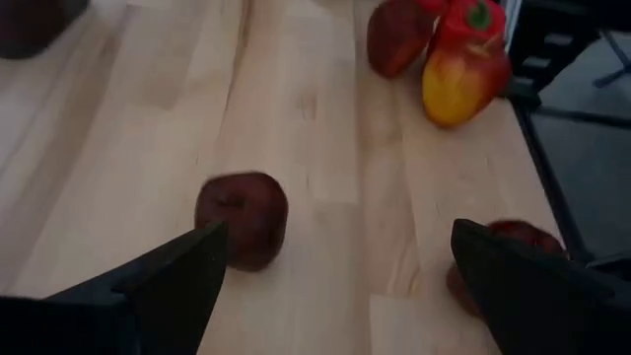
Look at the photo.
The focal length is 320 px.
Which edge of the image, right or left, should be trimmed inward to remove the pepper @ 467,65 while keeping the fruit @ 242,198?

Right

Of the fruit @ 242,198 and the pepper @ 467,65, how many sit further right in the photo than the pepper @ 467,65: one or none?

None

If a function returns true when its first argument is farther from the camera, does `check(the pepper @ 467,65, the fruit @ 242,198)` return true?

Yes

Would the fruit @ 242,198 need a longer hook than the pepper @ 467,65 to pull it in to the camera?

No

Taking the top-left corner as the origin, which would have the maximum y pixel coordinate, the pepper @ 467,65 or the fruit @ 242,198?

The fruit

